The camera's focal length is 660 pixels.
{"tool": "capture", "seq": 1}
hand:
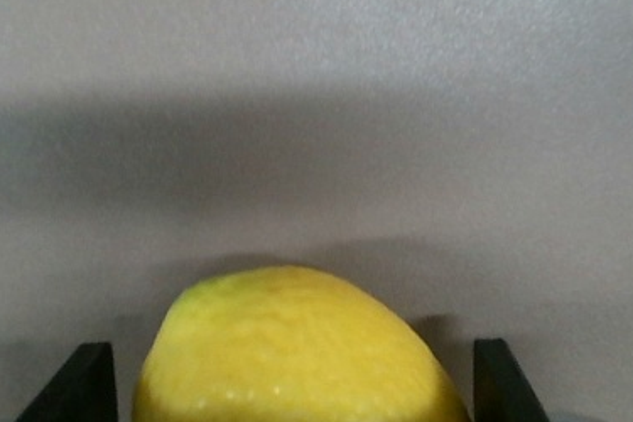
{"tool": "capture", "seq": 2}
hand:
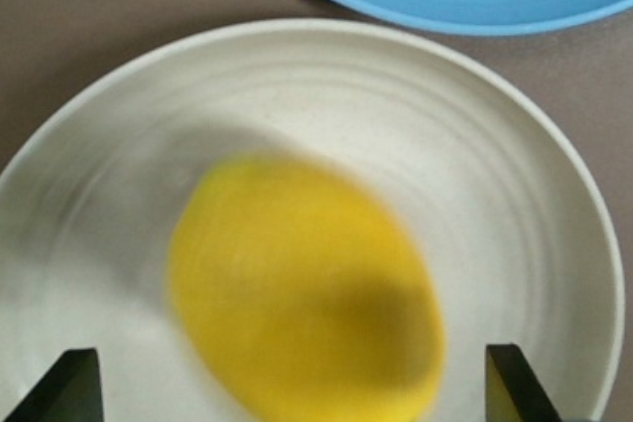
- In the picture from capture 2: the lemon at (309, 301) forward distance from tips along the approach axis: 38mm
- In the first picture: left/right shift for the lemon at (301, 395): 4mm to the right
